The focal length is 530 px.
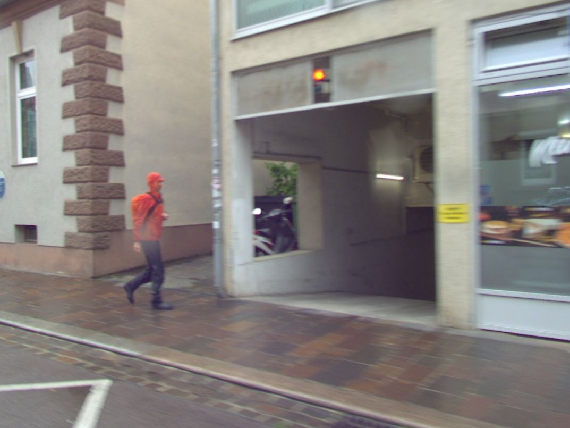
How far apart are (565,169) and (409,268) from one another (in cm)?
818

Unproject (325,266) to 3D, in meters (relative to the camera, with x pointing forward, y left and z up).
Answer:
(9.82, -0.69, -0.91)

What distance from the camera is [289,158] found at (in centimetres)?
907

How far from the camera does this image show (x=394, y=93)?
20.9 feet

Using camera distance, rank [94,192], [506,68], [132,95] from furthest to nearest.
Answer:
[132,95], [94,192], [506,68]

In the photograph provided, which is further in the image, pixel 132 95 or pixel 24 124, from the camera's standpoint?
pixel 24 124

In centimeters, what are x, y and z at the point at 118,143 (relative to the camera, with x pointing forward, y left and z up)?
(983, 320, 133)

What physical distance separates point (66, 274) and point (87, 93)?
338 centimetres

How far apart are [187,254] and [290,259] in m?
3.60

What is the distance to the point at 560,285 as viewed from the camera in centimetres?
560

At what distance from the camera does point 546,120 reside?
637cm

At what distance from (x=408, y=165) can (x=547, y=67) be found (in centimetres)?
776

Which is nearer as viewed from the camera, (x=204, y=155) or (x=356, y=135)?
(x=356, y=135)

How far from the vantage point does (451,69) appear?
5.94 metres

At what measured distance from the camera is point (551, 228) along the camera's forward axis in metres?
5.63

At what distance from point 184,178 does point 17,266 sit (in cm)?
405

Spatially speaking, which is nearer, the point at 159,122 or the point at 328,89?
the point at 328,89

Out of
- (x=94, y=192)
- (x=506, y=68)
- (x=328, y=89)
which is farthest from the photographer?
(x=94, y=192)

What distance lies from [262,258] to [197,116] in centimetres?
494

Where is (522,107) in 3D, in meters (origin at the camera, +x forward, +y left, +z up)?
(6.47, -2.62, 1.17)

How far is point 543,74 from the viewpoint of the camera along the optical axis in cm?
554

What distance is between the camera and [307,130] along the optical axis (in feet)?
30.6

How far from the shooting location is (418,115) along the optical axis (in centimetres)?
1316
